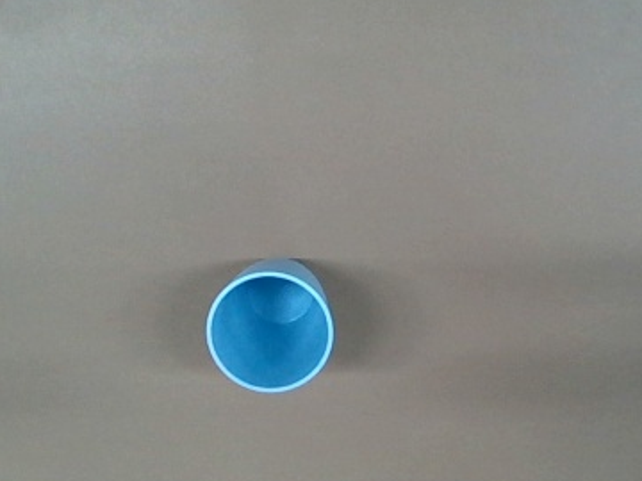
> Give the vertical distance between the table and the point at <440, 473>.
0.0 centimetres.
